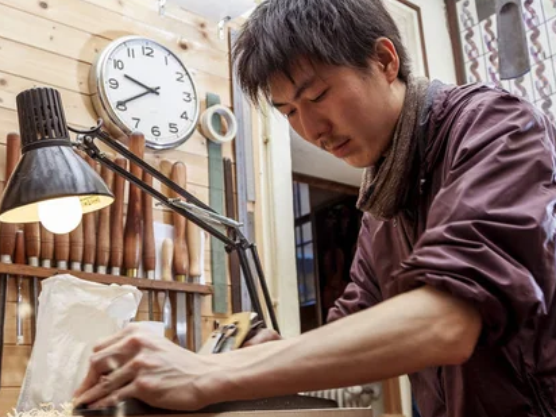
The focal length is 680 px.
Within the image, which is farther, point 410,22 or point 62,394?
point 410,22

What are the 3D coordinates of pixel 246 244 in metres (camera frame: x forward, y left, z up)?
(1.88, 0.09, -0.10)

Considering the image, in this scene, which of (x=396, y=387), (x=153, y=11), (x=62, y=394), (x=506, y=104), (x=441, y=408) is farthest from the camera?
(x=396, y=387)

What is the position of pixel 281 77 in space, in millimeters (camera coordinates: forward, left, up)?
(1179, -6, 225)

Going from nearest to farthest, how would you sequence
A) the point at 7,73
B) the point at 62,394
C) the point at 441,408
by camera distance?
1. the point at 441,408
2. the point at 62,394
3. the point at 7,73

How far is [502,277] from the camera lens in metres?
0.82

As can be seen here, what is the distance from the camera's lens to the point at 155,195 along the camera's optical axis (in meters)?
1.78

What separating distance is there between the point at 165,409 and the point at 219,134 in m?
2.32

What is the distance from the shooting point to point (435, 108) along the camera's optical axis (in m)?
1.16

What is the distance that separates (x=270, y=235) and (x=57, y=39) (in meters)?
1.27

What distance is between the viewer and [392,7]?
13.5ft

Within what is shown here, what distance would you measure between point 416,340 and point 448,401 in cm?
38

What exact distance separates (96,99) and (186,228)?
0.64m

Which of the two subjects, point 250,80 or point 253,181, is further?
point 253,181

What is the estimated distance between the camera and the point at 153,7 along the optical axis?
309 cm

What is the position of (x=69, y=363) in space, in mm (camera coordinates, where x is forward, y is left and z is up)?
(1923, 592, -440)

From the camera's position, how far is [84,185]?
5.71ft

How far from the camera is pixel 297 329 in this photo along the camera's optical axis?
3178 mm

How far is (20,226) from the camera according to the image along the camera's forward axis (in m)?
2.36

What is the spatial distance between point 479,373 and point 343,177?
10.3 ft

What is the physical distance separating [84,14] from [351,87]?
200 centimetres

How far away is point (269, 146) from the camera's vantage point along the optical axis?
3349mm

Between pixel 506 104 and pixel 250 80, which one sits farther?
pixel 250 80
